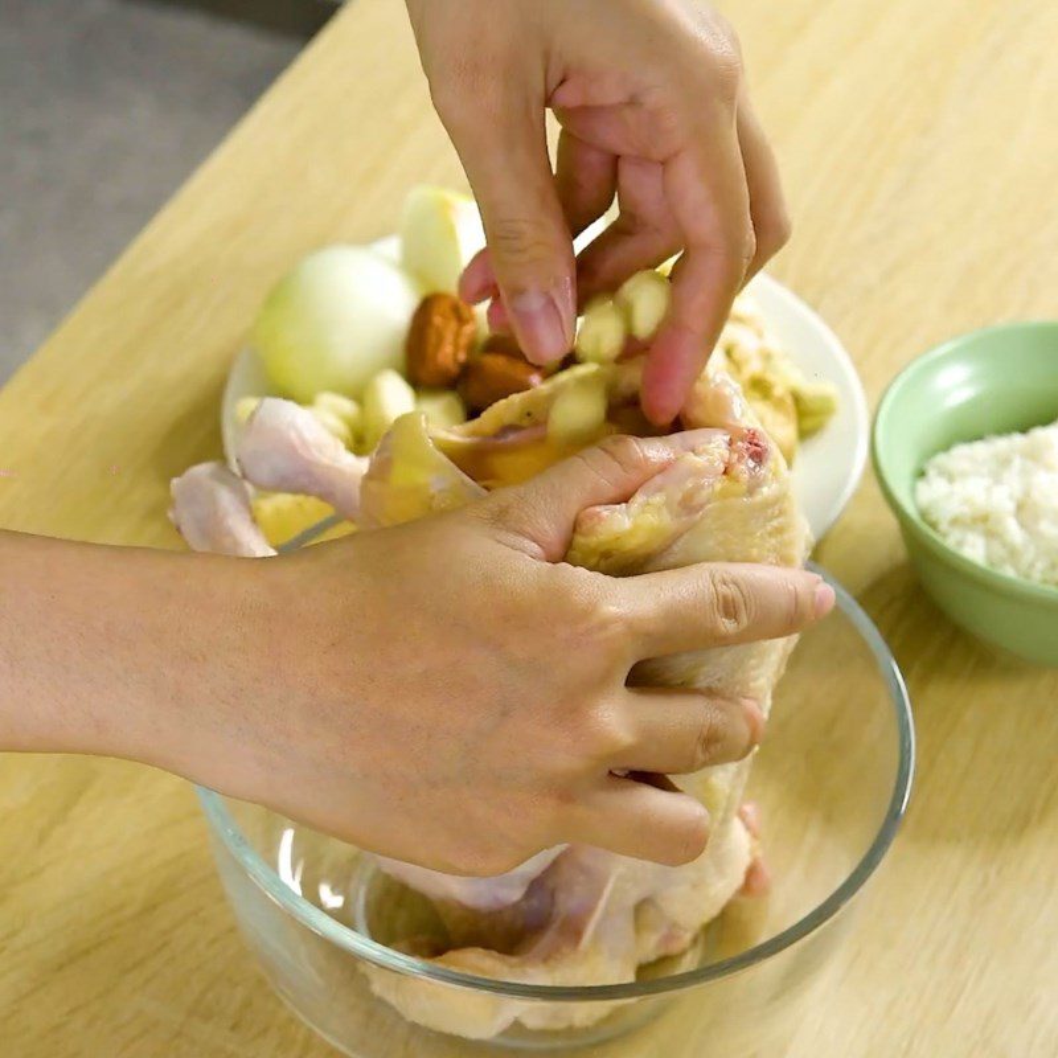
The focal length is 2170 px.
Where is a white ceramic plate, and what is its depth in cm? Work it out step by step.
Location: (803, 343)
Edges: (232, 369), (866, 411)
Size in the image = √((866 - 232)² + (411 - 369)²) = 635 px
Actual size ≈ 21.5 cm
Distance from the camera = focal length · actual size / size in the image = 2170 · 21.5 / 635 = 73.5 cm
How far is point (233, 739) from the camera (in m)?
0.497
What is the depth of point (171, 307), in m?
0.806
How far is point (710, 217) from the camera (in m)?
0.578
